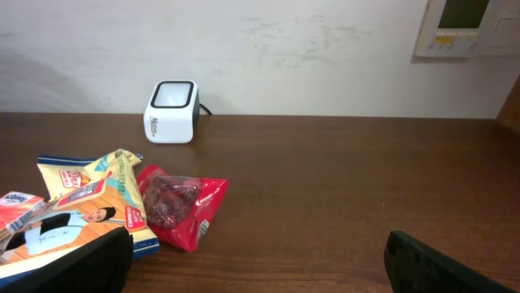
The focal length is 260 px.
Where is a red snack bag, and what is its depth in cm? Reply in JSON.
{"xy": [181, 198], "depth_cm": 30.1}
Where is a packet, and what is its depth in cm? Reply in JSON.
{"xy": [93, 208], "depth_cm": 25.6}
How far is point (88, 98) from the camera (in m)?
0.614
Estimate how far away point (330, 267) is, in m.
0.275
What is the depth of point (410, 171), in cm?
43.1
